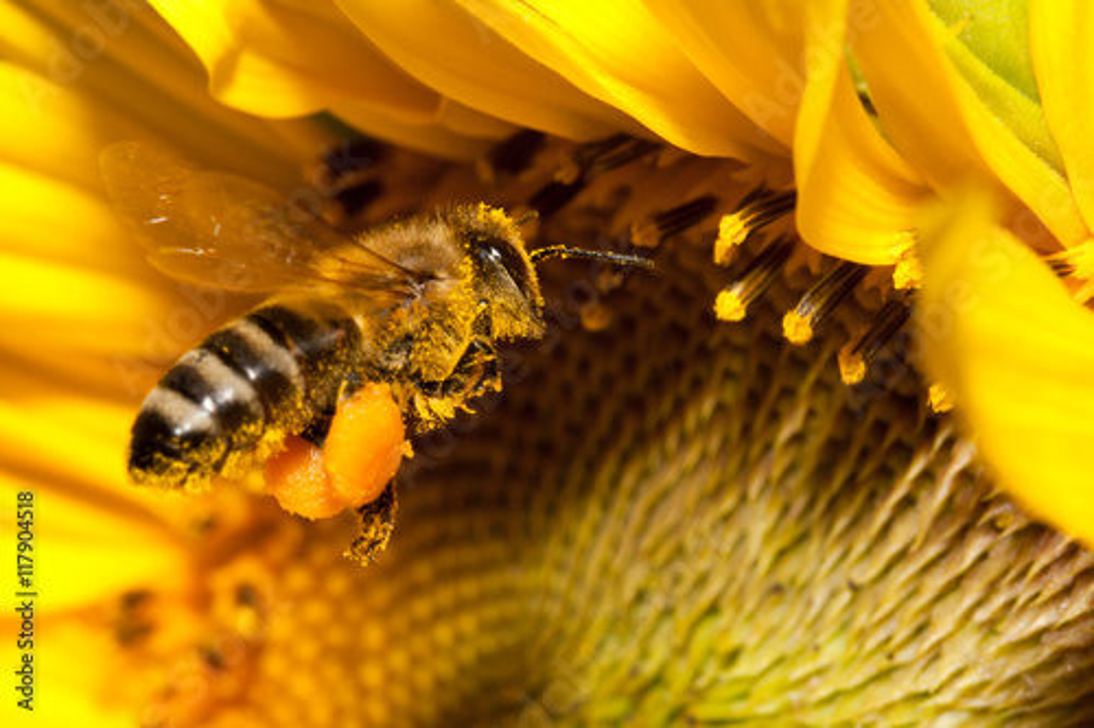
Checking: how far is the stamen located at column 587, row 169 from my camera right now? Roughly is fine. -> about 7 cm
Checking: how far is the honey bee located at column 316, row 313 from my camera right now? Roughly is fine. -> about 6 cm
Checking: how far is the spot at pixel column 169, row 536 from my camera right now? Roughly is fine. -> about 8 cm
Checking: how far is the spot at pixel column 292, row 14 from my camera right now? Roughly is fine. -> about 6 cm
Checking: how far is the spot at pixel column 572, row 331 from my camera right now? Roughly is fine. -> about 7 cm
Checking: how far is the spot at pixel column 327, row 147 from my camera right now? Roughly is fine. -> about 7 cm
